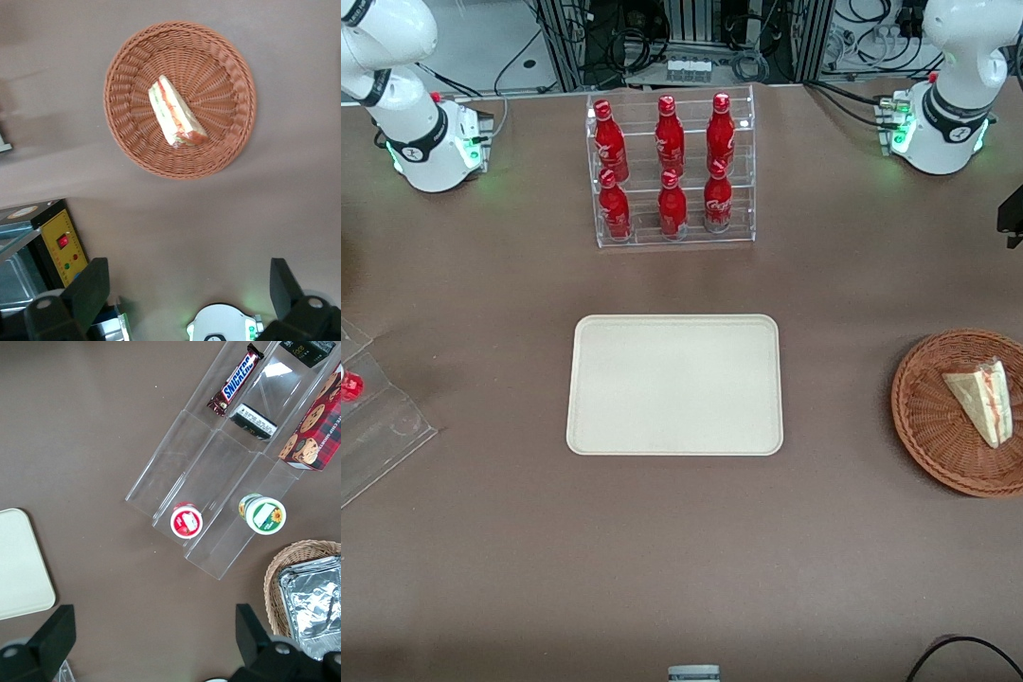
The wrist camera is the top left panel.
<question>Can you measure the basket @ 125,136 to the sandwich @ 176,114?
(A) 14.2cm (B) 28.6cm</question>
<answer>(A) 14.2cm</answer>
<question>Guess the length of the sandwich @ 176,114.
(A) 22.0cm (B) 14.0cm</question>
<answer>(B) 14.0cm</answer>
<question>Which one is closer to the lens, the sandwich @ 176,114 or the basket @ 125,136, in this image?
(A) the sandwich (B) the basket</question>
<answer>(A) the sandwich</answer>
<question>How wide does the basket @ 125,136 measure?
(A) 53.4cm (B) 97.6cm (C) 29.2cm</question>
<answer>(C) 29.2cm</answer>
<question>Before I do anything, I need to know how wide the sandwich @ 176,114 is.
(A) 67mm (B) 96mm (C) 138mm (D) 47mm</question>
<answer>(A) 67mm</answer>
